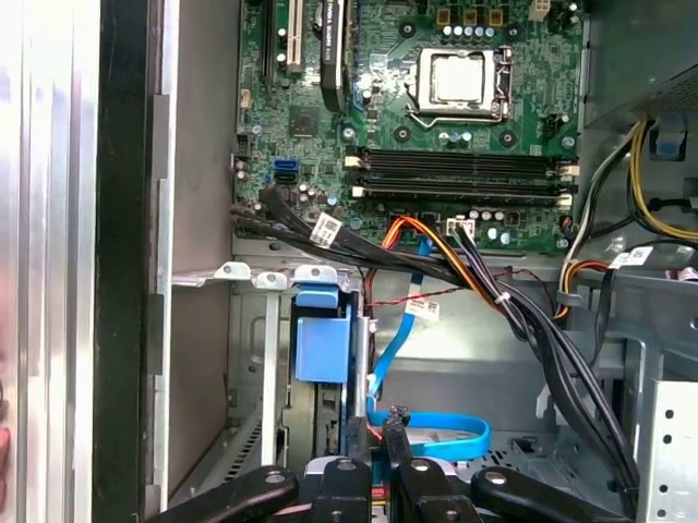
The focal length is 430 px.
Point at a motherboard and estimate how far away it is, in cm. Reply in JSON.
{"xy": [425, 109], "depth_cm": 30.3}
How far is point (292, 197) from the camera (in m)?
0.297
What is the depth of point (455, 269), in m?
0.262
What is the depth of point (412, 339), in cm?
33.4
